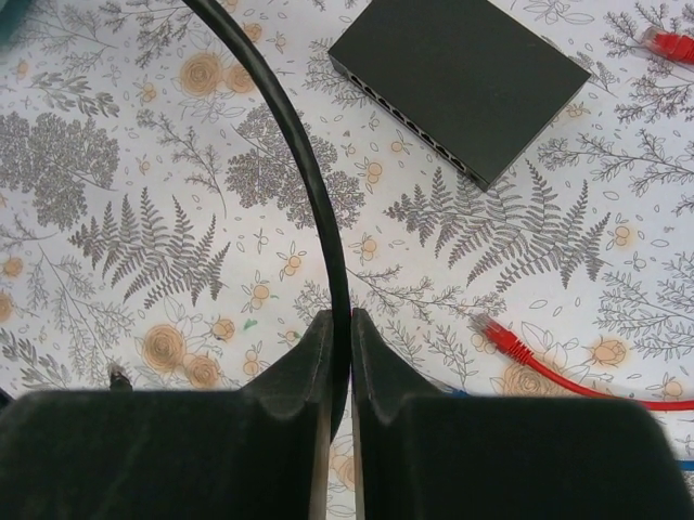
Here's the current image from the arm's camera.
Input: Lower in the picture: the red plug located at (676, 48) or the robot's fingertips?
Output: In the picture, the robot's fingertips appear lower than the red plug located at (676, 48).
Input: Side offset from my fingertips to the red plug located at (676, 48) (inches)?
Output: 9 inches right, approximately.
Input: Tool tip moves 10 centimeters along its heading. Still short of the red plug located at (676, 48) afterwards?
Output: Yes.
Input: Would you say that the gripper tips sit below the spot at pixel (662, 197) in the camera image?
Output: Yes.
